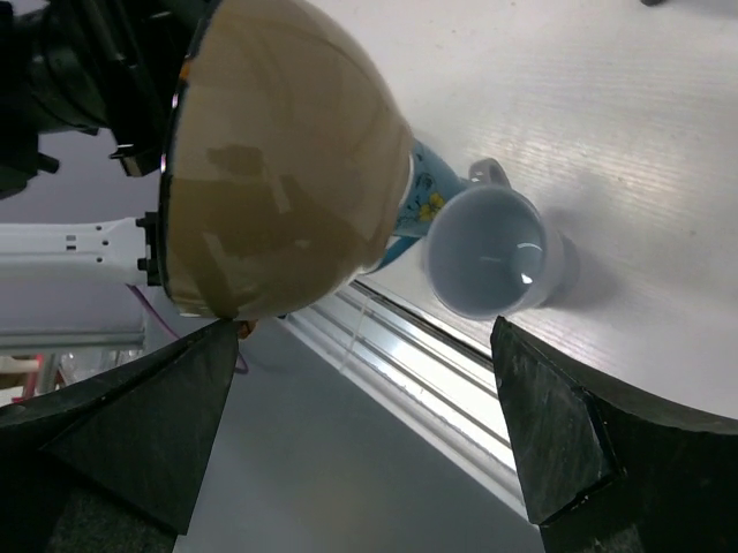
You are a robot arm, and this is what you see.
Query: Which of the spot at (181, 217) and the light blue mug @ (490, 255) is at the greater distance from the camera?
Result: light blue mug @ (490, 255)
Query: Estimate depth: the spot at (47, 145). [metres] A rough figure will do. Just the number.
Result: 0.64
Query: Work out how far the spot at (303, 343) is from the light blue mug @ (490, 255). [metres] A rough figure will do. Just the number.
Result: 0.27
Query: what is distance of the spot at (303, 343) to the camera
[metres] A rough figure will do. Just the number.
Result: 0.53
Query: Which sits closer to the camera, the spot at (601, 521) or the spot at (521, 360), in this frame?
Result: spot at (601, 521)
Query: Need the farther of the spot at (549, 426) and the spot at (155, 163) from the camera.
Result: spot at (155, 163)
